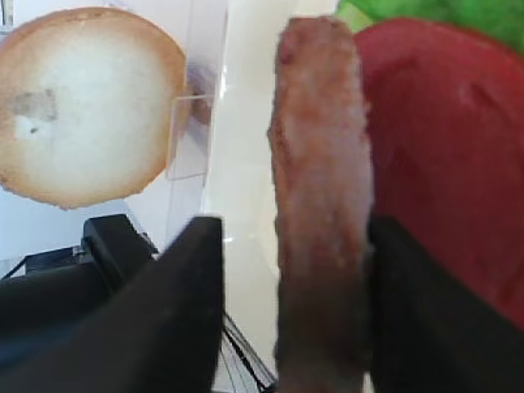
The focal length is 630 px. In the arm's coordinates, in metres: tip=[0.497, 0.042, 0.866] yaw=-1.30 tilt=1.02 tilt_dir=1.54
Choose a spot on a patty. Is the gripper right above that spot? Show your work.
Patty: pixel (322, 227)
Where the gripper would land: (455, 223)
Offset right in the image ≈ 0.010 m (measured parallel to the ground, though from here the point appears left of the landing spot)
Offset up in the image ≈ 0.007 m
Image right, in the arm's axes = (cos(yaw), sin(yaw)) = (cos(-1.30), sin(-1.30)) = (0.267, -0.964)
Image up, in the arm's axes = (-sin(yaw), cos(yaw)) = (0.964, 0.267)
Move = offset right × image right + offset up × image up = 0.010 × (0.267, -0.964) + 0.007 × (0.964, 0.267) = (0.009, -0.008) m
New position = tip + move = (0.497, 0.042) + (0.009, -0.008) = (0.506, 0.034) m
Distance to move = √(0.009² + (-0.008)²) = 0.012 m
Lined up (within 0.02 m)? 0.012 < 0.02, so yes
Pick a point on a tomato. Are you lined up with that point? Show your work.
Tomato: pixel (472, 188)
Where the gripper would land: (455, 223)
Offset right in the image ≈ 0.005 m
Offset up in the image ≈ 0.009 m
Image right, in the arm's axes = (cos(yaw), sin(yaw)) = (cos(-1.30), sin(-1.30)) = (0.267, -0.964)
Image up, in the arm's axes = (-sin(yaw), cos(yaw)) = (0.964, 0.267)
Move = offset right × image right + offset up × image up = 0.005 × (0.267, -0.964) + 0.009 × (0.964, 0.267) = (0.010, -0.002) m
New position = tip + move = (0.497, 0.042) + (0.010, -0.002) = (0.507, 0.040) m
Distance to move = √(0.010² + (-0.002)²) = 0.010 m
Lined up (within 0.02 m)? 0.010 < 0.02, so yes
